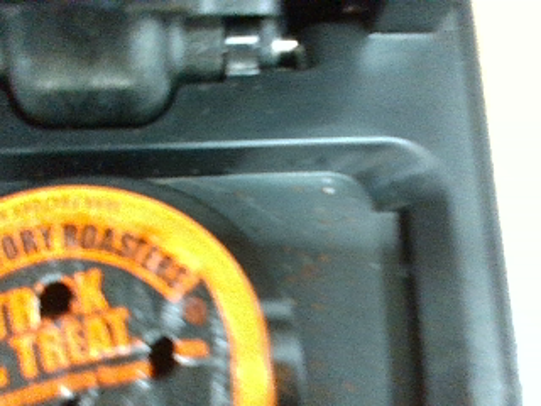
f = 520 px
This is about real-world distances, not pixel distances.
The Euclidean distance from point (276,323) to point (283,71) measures four centimetres.
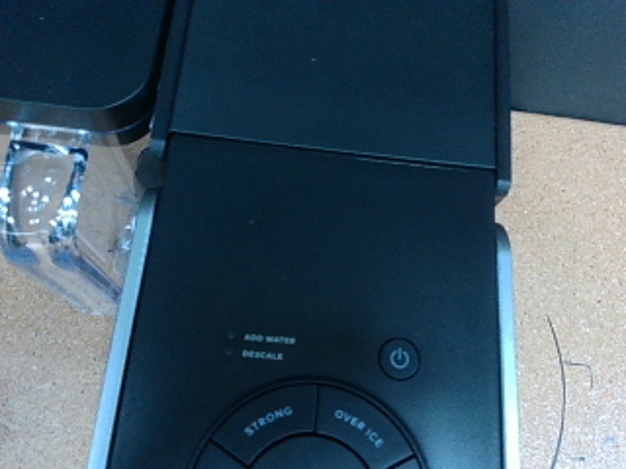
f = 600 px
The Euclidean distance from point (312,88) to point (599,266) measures forty-two centimetres.
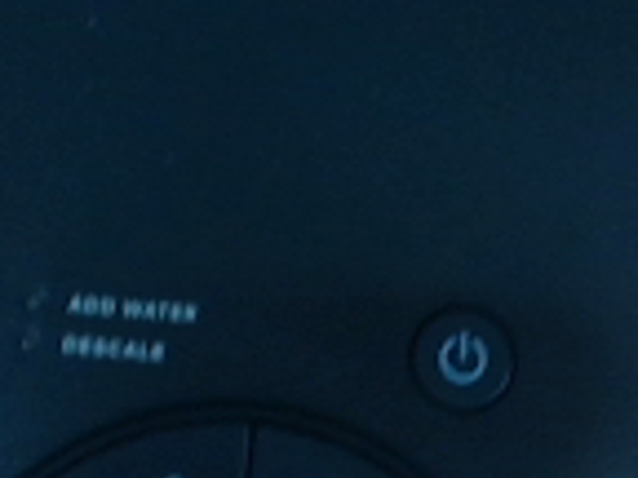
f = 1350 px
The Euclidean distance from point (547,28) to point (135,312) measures six centimetres.
